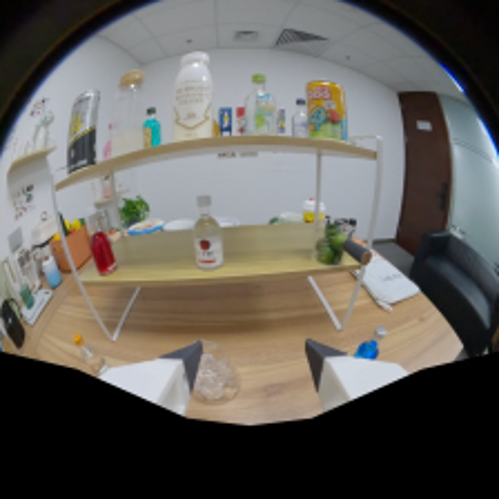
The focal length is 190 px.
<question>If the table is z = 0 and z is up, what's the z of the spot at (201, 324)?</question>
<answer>0.0 centimetres</answer>
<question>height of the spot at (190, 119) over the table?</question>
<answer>35.8 centimetres</answer>
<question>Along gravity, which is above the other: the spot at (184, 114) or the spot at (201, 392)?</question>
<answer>the spot at (184, 114)</answer>
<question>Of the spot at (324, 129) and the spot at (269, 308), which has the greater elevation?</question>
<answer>the spot at (324, 129)</answer>
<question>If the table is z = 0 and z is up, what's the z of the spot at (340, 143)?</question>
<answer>32.9 centimetres</answer>
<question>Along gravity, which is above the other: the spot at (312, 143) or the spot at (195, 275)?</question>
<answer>the spot at (312, 143)</answer>
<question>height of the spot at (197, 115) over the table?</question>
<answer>36.2 centimetres</answer>
